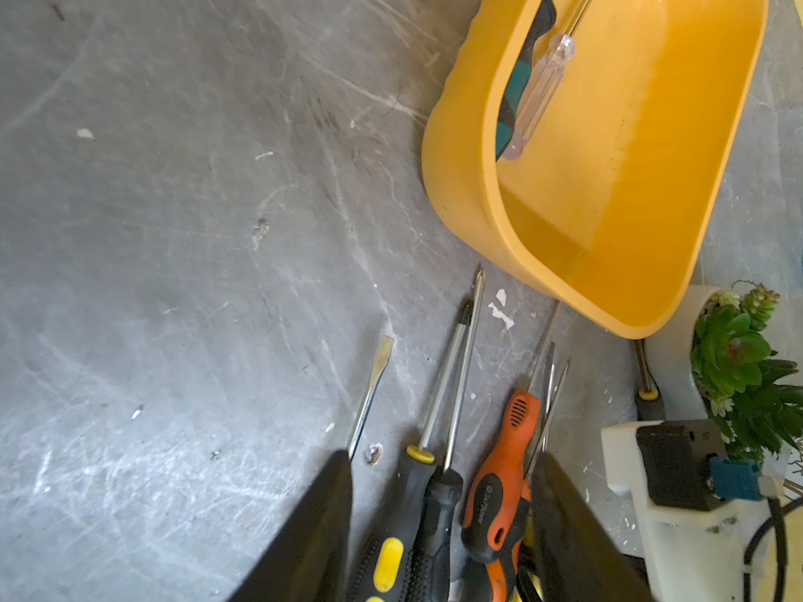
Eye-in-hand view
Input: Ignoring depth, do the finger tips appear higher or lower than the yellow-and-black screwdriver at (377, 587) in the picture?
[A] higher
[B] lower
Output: A
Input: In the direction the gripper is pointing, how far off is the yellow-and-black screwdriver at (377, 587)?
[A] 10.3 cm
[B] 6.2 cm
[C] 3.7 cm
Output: C
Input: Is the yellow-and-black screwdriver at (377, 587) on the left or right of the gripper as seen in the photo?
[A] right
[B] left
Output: B
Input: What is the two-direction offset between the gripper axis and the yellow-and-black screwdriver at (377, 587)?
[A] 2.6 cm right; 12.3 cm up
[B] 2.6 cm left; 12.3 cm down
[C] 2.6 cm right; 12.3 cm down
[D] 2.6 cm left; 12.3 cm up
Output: B
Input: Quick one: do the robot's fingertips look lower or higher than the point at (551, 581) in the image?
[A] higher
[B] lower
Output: A
